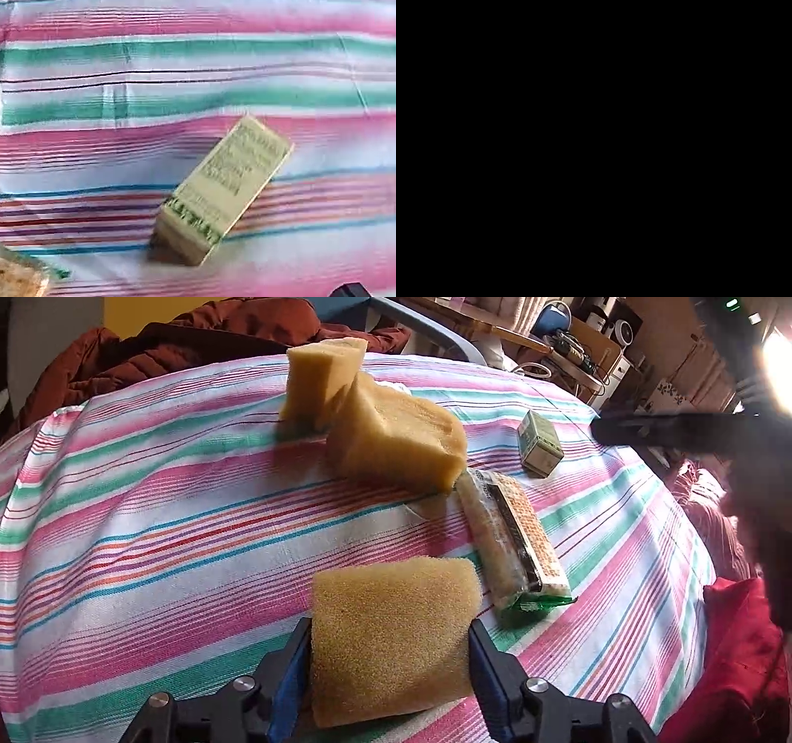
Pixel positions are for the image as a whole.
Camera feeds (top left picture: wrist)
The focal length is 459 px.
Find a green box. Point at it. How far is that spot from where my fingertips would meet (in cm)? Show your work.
Where the fingertips would meet: at (138, 278), depth ≈ 12.9 cm
Green box: at (223, 189), depth ≈ 20.6 cm
Forward = object depth - fingertip depth = 20.6 - 12.9 = 7.7 cm
Right of the fingertips ≈ 3.9 cm
Down from the fingertips ≈ -1.9 cm
Total distance = √(forward² + right² + down²) = √(7.7² + 3.9² + (-1.9)²) = 8.8 cm
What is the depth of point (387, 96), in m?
0.275
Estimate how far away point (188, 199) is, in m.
0.203
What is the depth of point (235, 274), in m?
0.216
